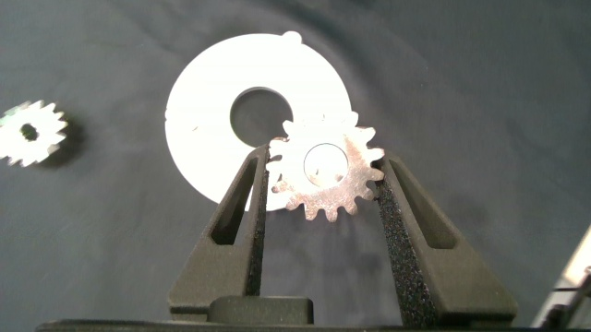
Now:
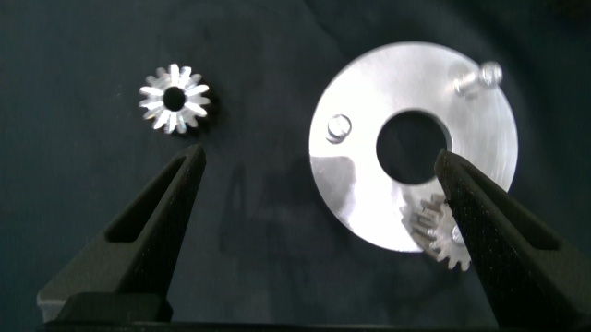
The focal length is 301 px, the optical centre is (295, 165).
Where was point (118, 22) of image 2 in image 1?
out of view
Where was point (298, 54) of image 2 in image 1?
[146, 71]
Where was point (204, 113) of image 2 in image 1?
[62, 139]
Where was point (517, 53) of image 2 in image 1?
[327, 26]
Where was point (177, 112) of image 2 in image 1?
[35, 142]
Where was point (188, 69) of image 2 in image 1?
[42, 101]
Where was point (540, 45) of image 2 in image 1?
[343, 16]
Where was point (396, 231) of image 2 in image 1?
hidden
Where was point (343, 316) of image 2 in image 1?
hidden
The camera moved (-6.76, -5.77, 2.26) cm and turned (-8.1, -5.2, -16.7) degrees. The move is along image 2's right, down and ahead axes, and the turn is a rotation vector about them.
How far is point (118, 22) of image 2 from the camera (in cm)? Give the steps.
Same point in image 1: out of view, so can't triangulate
Depth by eye ≈ 20.5 cm
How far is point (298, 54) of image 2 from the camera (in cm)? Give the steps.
Same point in image 1: (146, 71)
Lens distortion: small
Corrected for the turn = (146, 71) rotated by (8.1, 5.2, 16.7) degrees = (210, -10)
Parallax in x = 210 − 298 = -88 px
Pixels from centre = 210 − 295 = -85 px
Depth = (focal length × move right − pixels from centre × move ahead) ÷ parallax = (301 × (-6.76) − (-85) × 2.26) ÷ (-88) = (-2034.76 − (-192.1)) ÷ (-88) = -1842.66 ÷ (-88) = 20.9 cm
